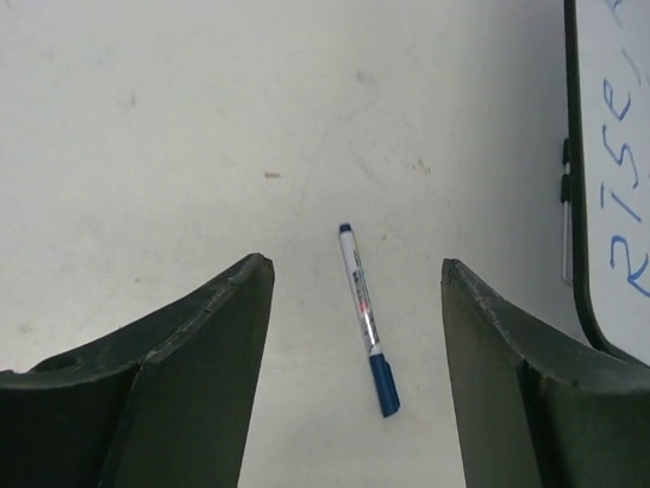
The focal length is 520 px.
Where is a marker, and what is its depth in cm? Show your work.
Location: (368, 320)
Edge pixels: (344, 224), (392, 415)
Size in the image = sqrt((392 - 344)^2 + (415 - 224)^2) = 197 px
True size ≈ 14.3 cm
Depth = focal length * true size / size in the image = 520 * 14.3 / 197 = 37.7 cm
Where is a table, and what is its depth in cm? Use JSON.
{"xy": [106, 95], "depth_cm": 40.0}
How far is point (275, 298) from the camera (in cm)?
37.0
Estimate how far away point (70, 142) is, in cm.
37.9
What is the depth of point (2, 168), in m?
0.361
